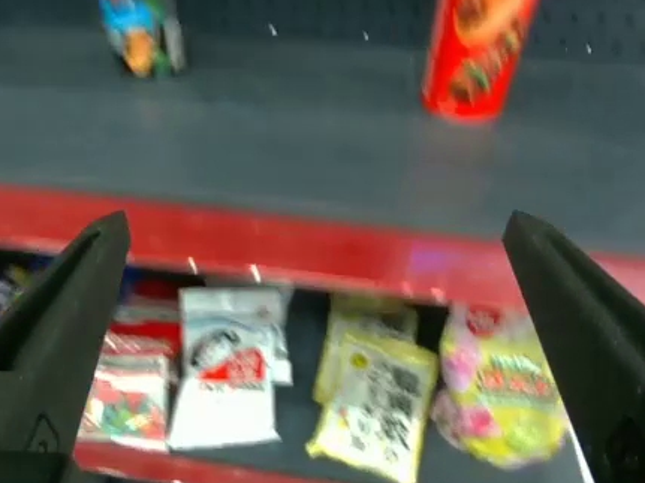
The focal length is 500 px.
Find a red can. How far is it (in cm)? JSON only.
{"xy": [485, 3], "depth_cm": 33.2}
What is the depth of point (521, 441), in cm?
59.0
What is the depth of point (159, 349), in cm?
67.2
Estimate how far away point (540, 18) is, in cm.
47.9
